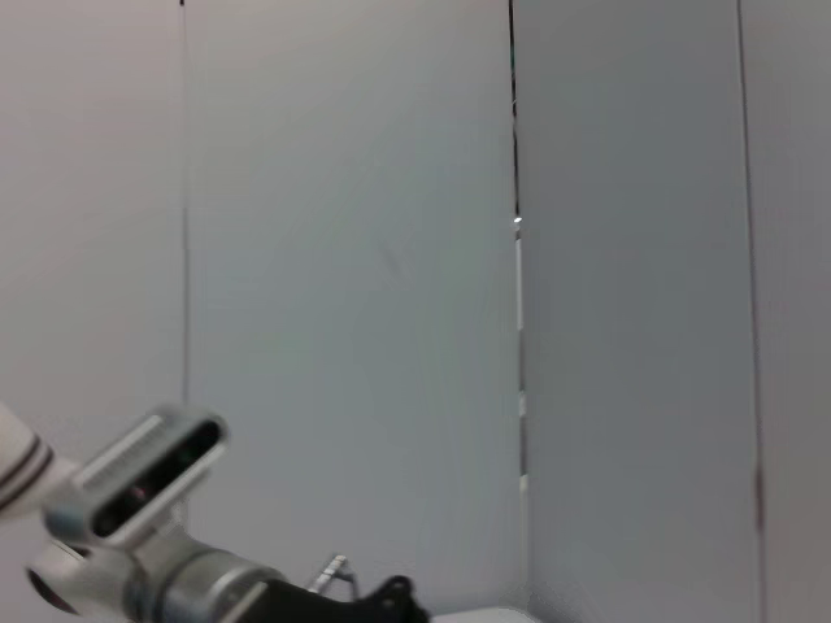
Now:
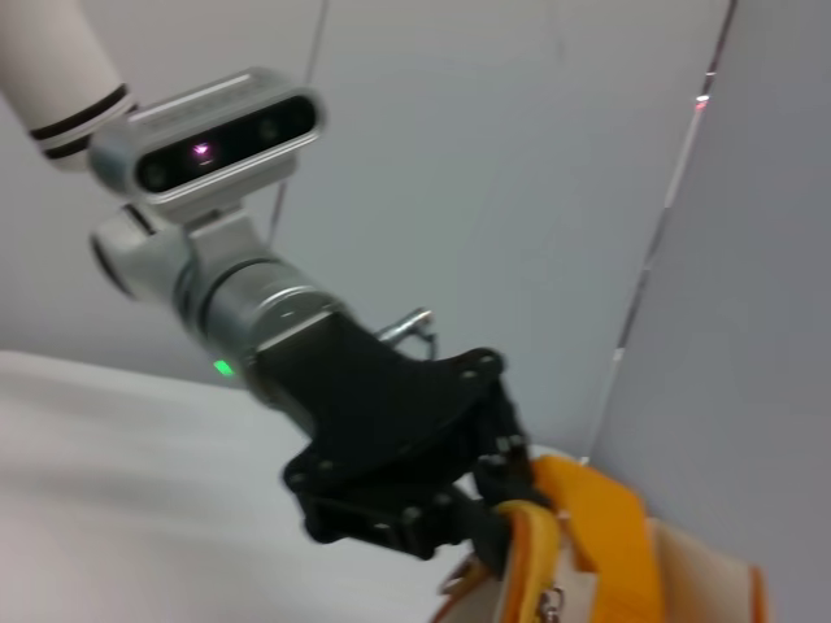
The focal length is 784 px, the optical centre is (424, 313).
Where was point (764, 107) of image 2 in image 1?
[566, 258]
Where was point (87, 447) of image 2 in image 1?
out of view
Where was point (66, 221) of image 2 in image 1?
out of view
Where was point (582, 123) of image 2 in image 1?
[430, 311]
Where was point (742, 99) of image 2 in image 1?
[548, 256]
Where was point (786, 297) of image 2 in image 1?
[639, 406]
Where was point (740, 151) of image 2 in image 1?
[562, 296]
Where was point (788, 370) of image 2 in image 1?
[664, 466]
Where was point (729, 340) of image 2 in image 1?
[611, 454]
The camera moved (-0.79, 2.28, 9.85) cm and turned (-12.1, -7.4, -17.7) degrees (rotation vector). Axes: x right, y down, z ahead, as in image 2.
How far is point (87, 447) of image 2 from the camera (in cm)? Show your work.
Same point in image 1: out of view, so can't triangulate
Depth ≈ 63.7 cm
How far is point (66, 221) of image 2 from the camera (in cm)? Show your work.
Same point in image 1: out of view, so can't triangulate
Depth ≈ 76.6 cm
